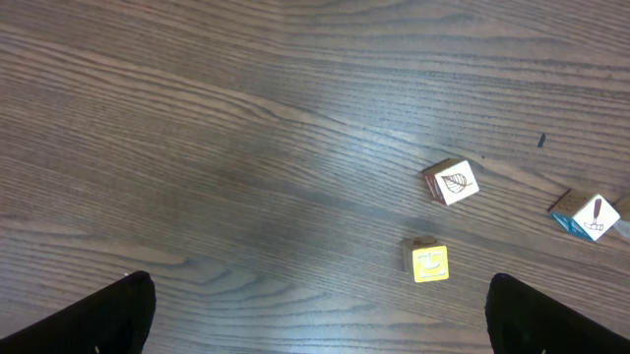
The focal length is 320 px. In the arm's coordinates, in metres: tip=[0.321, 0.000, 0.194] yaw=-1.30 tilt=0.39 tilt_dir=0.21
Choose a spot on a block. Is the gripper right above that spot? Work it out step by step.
Block: at (583, 211)
Going straight down, the gripper lands at: (309, 200)
Offset right in the picture ≈ 0.236 m
Offset up in the picture ≈ -0.004 m
Picture right, in the arm's axes = (cos(yaw), sin(yaw)) = (cos(-1.30), sin(-1.30)) = (0.267, -0.964)
Picture up, in the arm's axes = (-sin(yaw), cos(yaw)) = (0.964, 0.267)
Move = offset right × picture right + offset up × picture up = 0.236 × (0.267, -0.964) + (-0.004) × (0.964, 0.267) = (0.059, -0.229) m
Goal = tip + move = (0.321, 0.000) + (0.059, -0.229) = (0.380, -0.229) m
Distance to move = √(0.059² + (-0.229)²) = 0.236 m
Lined up (within 0.02 m)? 0.236 ≥ 0.02, so no
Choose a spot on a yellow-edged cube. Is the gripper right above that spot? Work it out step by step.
Yellow-edged cube: at (425, 251)
Going straight down, the gripper lands at: (309, 200)
Offset right in the picture ≈ 0.098 m
Offset up in the picture ≈ -0.038 m
Picture right, in the arm's axes = (cos(yaw), sin(yaw)) = (cos(-1.30), sin(-1.30)) = (0.267, -0.964)
Picture up, in the arm's axes = (-sin(yaw), cos(yaw)) = (0.964, 0.267)
Move = offset right × picture right + offset up × picture up = 0.098 × (0.267, -0.964) + (-0.038) × (0.964, 0.267) = (-0.010, -0.105) m
Goal = tip + move = (0.321, 0.000) + (-0.010, -0.105) = (0.311, -0.105) m
Distance to move = √((-0.010)² + (-0.105)²) = 0.105 m
Lined up (within 0.02 m)? 0.105 ≥ 0.02, so no
